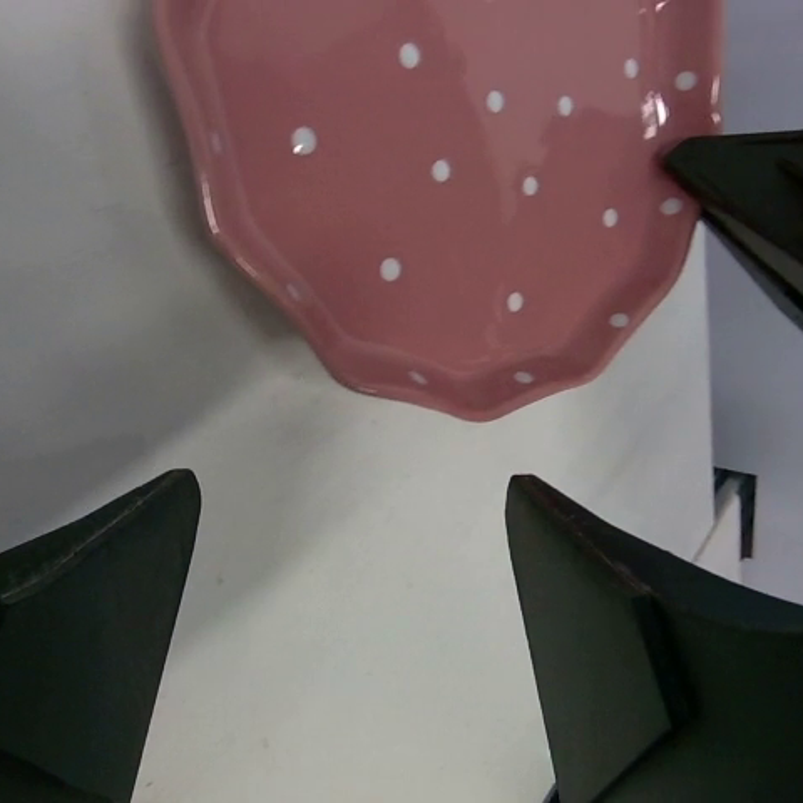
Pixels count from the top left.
TCP to the pink plate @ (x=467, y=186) along tool axis - 0.101 m.
the pink plate L/R of the gripper - Right.
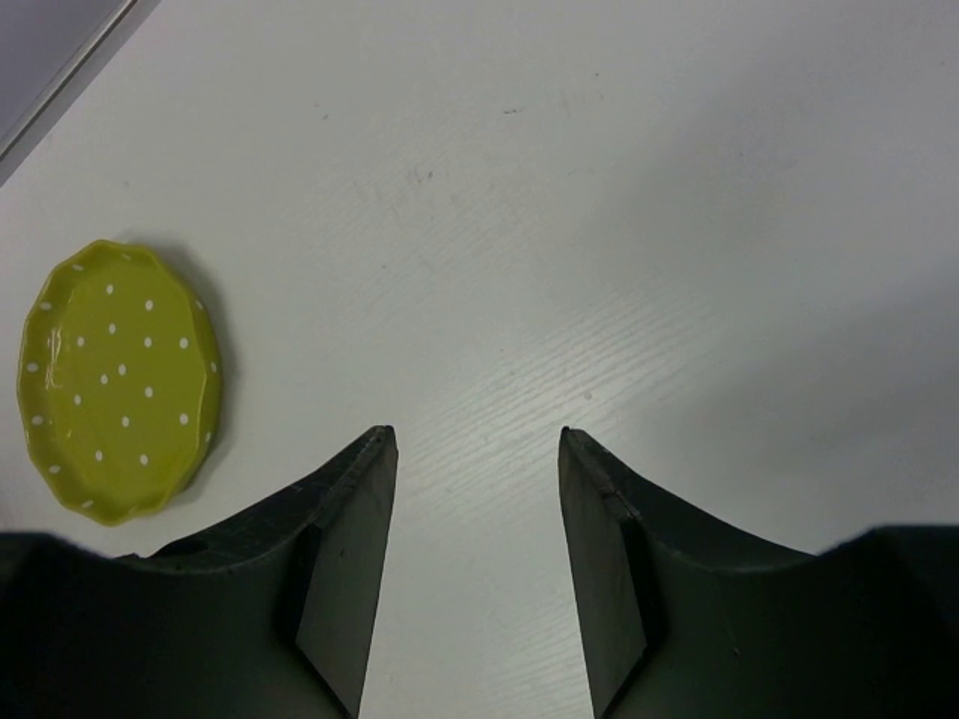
TCP to the yellow-green dotted plate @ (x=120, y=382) along tool axis - 0.174 m.
the yellow-green dotted plate L/R of the gripper - Left.
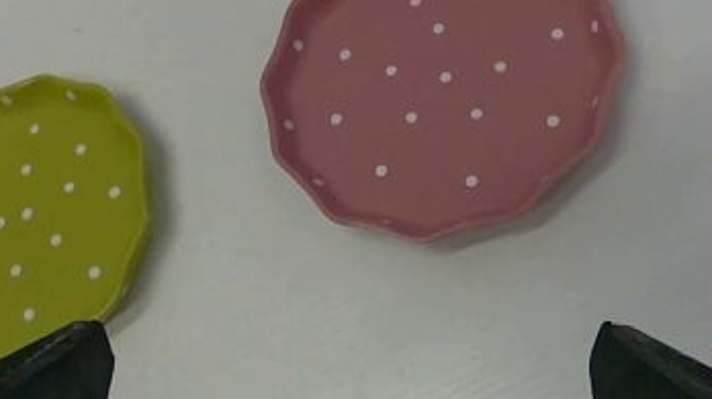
TCP to the yellow-green dotted plate @ (x=15, y=222) along tool axis - 0.250 m.
the pink dotted plate @ (x=445, y=78) L/R of the gripper - Right.
